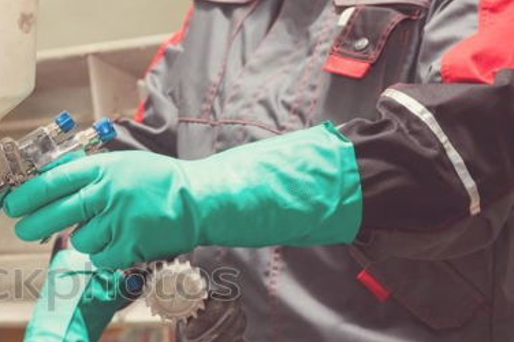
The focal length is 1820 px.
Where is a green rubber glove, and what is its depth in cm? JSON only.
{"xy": [197, 199], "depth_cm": 157.3}
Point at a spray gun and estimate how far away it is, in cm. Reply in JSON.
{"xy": [18, 167], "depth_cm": 156.0}
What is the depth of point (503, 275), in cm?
166.3
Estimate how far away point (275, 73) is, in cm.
177.9
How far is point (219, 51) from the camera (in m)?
1.85
